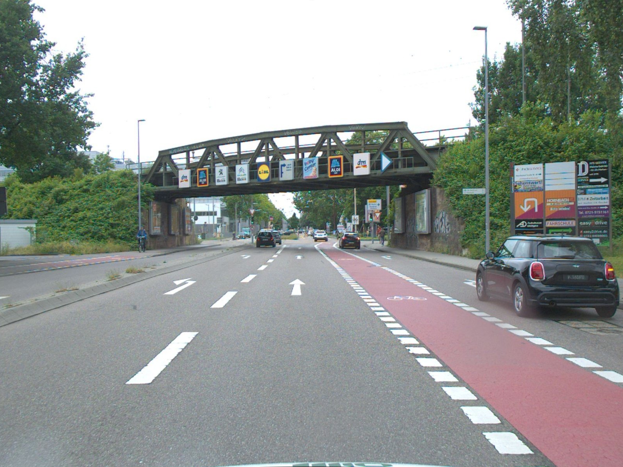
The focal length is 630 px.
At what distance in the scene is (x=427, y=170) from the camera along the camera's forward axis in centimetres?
4218

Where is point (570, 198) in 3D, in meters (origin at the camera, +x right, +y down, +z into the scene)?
(10.83, -1.40, 26.31)

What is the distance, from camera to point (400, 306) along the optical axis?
12.6 metres

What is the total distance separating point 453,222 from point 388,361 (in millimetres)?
29559

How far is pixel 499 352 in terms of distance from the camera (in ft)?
25.8

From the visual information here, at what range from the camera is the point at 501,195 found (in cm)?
3368

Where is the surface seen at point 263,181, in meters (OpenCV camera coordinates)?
(-3.81, -3.92, 49.63)

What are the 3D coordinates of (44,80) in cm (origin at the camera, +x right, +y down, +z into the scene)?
(-1329, -726, 3119)

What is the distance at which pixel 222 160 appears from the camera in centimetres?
5238

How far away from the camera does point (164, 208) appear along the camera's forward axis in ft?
201

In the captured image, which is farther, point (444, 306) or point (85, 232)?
point (85, 232)

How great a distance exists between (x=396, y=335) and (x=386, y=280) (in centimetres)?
997

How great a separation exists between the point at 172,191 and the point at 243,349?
5052 centimetres

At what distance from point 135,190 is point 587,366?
5281 cm

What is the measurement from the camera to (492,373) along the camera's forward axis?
6.68 meters

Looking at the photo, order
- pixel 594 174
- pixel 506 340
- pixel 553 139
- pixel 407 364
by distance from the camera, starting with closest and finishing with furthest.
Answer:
pixel 407 364, pixel 506 340, pixel 594 174, pixel 553 139

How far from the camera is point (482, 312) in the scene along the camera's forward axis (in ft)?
38.0

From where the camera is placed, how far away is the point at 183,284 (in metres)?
17.2

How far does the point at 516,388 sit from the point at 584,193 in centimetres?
2217

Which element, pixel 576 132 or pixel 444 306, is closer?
pixel 444 306

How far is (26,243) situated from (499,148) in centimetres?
3559

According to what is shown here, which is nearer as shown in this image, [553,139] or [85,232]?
[553,139]

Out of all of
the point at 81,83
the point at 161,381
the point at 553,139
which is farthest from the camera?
the point at 553,139
